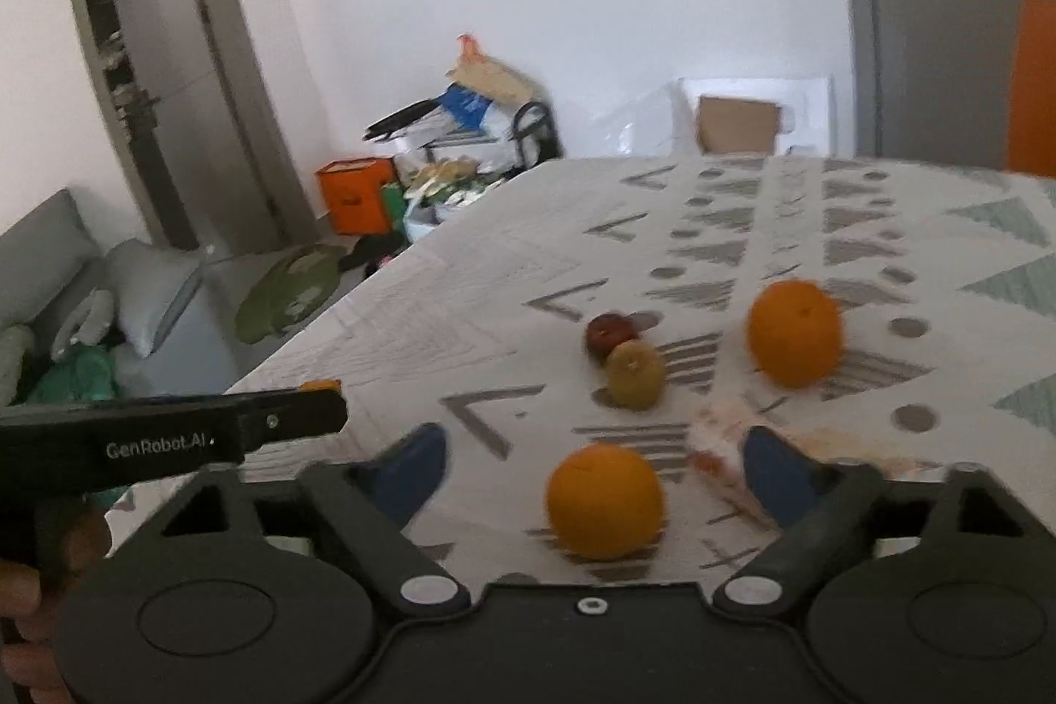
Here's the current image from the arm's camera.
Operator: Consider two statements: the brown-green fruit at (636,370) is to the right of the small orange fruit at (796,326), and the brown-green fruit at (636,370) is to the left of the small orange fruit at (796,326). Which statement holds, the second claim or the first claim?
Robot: The second claim.
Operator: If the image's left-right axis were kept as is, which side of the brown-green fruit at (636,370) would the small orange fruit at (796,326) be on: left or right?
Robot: Right.
